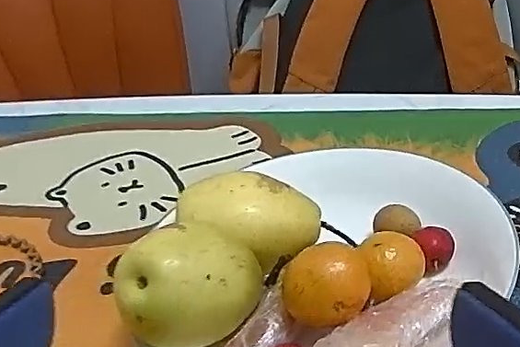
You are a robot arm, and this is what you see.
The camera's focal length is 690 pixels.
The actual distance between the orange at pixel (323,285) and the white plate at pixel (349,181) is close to 4.8 inches.
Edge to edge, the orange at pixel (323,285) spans 1.7 inches.
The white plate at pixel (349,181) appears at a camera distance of 16.8 inches.
